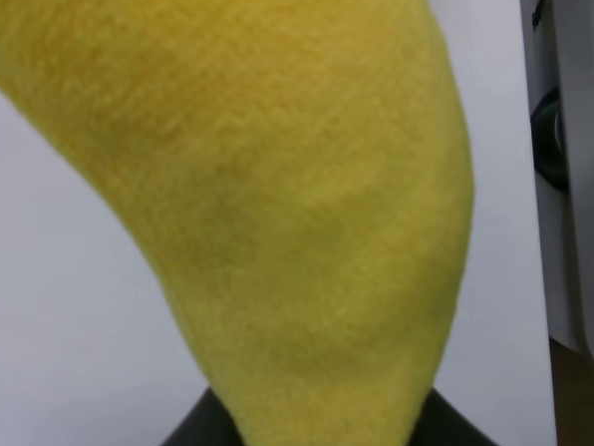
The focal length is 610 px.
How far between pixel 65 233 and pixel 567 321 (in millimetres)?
411

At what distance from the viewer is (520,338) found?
35.6 cm

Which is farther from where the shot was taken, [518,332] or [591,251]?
[591,251]

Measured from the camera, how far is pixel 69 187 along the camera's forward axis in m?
0.39

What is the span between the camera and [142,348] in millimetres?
380

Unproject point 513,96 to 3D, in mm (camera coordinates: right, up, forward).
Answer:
(127, 74, 359)

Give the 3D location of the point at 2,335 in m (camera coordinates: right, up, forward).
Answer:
(-0.186, -0.071, 0.389)

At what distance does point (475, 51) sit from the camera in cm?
36.1

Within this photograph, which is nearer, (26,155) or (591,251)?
(26,155)

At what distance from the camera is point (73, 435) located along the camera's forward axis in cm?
38.3

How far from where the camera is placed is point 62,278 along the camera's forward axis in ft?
1.26

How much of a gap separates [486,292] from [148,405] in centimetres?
21.6

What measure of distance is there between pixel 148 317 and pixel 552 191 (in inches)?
13.96

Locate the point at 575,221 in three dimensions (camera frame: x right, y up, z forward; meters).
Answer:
(0.223, 0.002, 0.492)

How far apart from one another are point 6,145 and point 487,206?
30.2 centimetres

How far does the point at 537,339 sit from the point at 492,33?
0.18 metres

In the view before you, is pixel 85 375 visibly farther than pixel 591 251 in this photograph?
No

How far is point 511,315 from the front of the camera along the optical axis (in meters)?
0.36

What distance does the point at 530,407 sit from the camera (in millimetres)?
355

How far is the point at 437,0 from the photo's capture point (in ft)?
1.19
